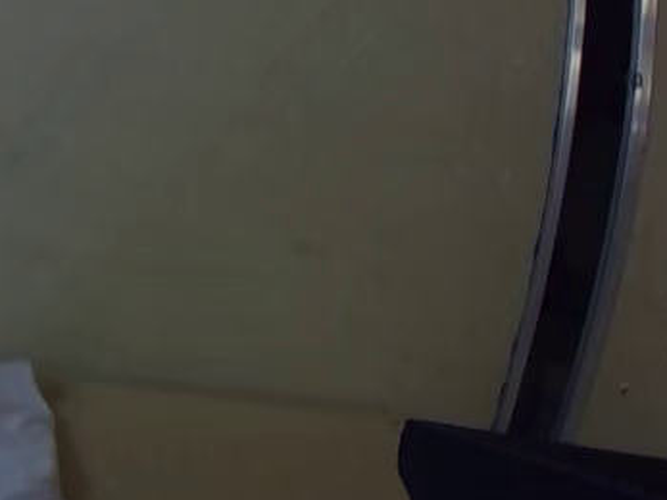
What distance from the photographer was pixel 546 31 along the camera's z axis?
60.4 cm

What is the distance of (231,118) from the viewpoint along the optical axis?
54.4 cm

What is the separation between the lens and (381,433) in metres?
0.548

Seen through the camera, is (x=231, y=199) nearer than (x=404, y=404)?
Yes

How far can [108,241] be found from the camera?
0.533m

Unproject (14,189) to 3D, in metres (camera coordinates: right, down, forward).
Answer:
(-0.265, -0.053, 0.507)

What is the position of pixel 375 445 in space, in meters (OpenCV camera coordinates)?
(0.038, 0.158, 0.524)

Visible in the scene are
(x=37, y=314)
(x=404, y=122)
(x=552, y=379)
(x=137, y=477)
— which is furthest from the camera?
(x=552, y=379)

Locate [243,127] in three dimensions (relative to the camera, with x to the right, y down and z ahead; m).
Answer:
(-0.074, -0.103, 0.548)

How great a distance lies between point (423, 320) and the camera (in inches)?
24.15

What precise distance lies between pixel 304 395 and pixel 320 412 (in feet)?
0.090

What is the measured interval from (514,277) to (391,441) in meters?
0.206

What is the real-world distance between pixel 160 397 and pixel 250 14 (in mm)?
334

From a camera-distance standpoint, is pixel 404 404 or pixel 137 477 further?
pixel 404 404

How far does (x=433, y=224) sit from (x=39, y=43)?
1.248ft

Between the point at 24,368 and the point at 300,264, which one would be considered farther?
the point at 300,264

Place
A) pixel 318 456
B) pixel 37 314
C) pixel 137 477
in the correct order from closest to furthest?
pixel 137 477 < pixel 318 456 < pixel 37 314

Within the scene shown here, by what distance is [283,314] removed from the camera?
0.579 m

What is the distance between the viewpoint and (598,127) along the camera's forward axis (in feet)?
2.049

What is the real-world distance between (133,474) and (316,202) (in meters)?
0.280

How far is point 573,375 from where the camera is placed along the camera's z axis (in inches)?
25.97

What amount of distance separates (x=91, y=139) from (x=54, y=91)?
52 mm

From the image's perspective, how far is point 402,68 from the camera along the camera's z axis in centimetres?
57.4
